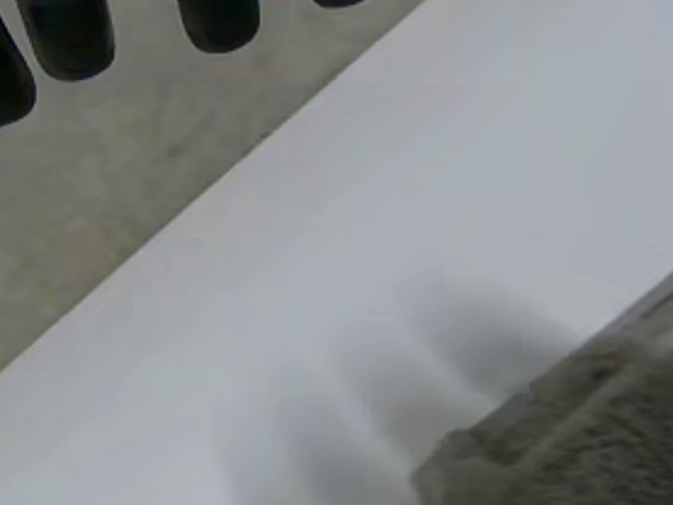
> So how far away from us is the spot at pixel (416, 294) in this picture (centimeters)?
About 31.3 centimeters.
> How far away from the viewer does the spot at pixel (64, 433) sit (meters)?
About 0.422 meters.
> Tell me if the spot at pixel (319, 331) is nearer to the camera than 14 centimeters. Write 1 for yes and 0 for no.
0
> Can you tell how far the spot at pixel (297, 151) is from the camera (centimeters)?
About 51.8 centimeters.
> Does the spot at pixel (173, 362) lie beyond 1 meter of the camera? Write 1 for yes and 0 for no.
0
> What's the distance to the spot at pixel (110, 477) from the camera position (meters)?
About 0.357 meters.
